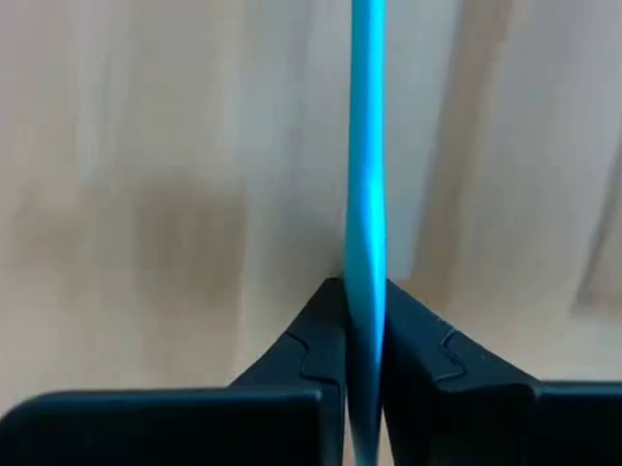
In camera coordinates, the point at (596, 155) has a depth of 3.6 in.
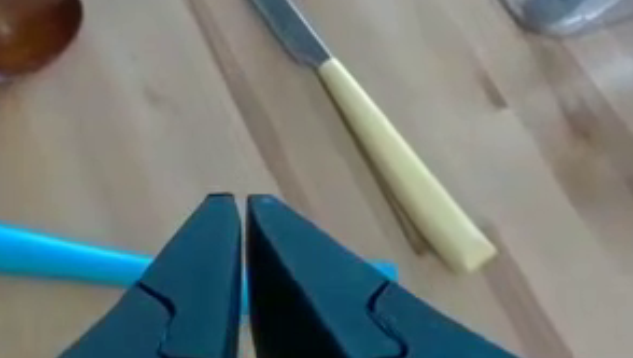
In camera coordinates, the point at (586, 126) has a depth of 14.8 in.
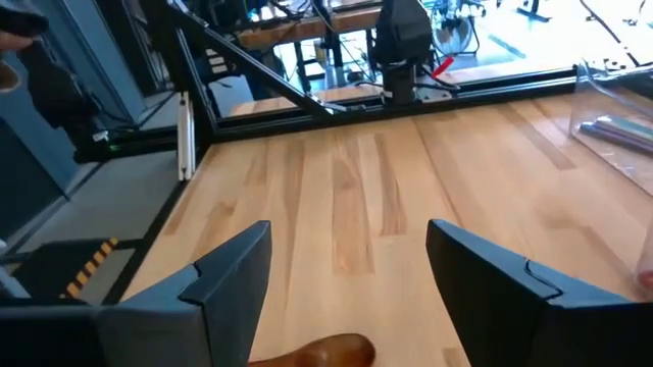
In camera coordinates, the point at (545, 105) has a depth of 21.2 in.
